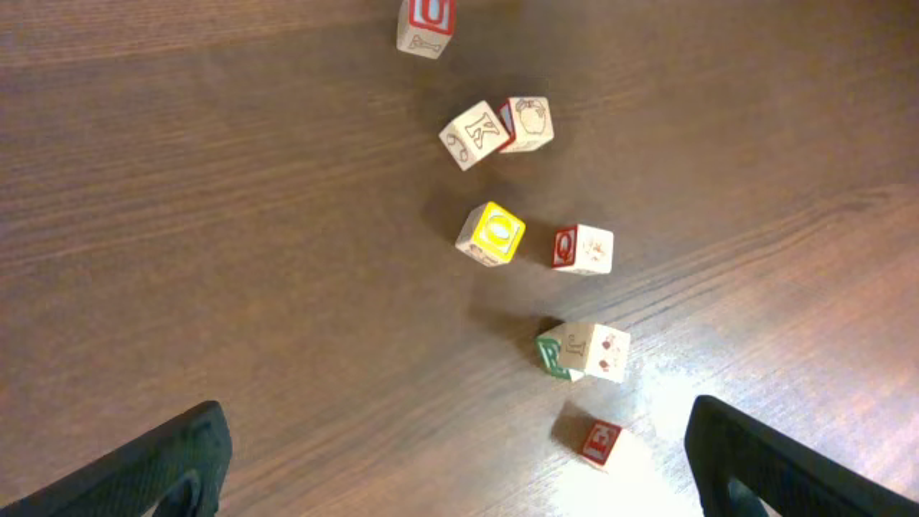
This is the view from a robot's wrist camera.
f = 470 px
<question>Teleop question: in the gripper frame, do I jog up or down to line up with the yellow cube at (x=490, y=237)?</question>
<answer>Go down.</answer>
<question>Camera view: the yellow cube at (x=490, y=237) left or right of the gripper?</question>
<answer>Should be right.</answer>
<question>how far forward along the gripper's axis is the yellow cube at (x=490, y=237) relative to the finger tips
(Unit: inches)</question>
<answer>Something like 8.0in.</answer>
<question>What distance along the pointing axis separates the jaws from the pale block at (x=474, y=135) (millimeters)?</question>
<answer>Roughly 237mm ahead of the tips.</answer>
